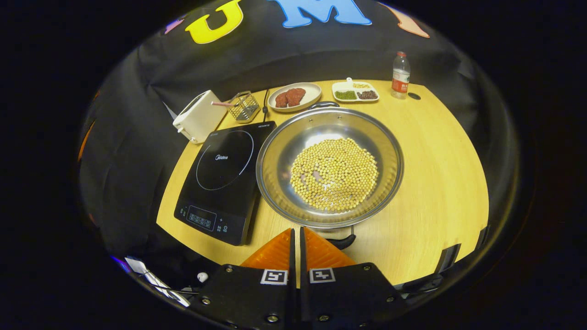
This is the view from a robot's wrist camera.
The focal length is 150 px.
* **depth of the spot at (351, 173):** 11.1 inches
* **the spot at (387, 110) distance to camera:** 14.8 inches
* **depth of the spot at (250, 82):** 23.1 inches
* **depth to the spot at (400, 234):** 8.2 inches
